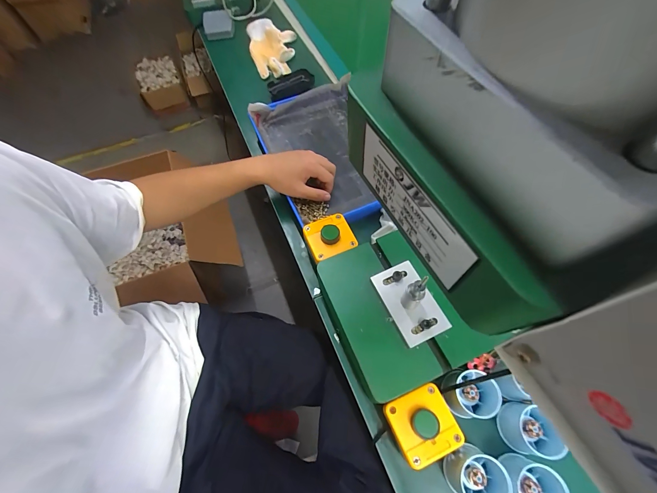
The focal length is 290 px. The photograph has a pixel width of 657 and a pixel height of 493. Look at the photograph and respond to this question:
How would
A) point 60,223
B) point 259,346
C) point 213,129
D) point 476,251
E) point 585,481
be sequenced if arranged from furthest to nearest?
1. point 213,129
2. point 259,346
3. point 585,481
4. point 60,223
5. point 476,251

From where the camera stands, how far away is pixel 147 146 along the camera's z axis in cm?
180.6

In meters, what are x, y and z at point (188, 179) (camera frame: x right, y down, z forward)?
(-0.231, -0.111, 0.476)

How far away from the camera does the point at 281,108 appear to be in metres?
0.615

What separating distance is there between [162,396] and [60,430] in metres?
0.172

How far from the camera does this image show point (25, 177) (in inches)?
9.99

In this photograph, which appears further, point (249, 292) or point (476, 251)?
point (249, 292)

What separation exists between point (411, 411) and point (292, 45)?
870 mm

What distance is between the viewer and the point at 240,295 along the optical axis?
1.150 meters

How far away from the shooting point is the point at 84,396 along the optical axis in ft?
0.896

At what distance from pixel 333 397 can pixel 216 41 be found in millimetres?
966

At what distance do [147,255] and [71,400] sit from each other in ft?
3.689

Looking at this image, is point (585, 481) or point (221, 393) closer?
point (585, 481)

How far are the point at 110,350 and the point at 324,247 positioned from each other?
0.281 m

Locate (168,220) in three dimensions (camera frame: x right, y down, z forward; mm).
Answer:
(-278, -45, 500)

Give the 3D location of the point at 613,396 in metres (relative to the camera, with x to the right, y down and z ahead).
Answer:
(0.087, 0.046, 0.088)

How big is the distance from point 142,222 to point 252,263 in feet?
2.845

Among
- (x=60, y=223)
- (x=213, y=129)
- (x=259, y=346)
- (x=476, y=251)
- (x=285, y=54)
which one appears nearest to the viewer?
(x=476, y=251)

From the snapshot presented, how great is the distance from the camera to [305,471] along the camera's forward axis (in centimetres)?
41.9

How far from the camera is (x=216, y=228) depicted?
1.002 m

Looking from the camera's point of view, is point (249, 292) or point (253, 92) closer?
point (253, 92)

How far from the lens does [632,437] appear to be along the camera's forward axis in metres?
0.087

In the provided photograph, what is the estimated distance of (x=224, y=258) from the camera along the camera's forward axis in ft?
3.349
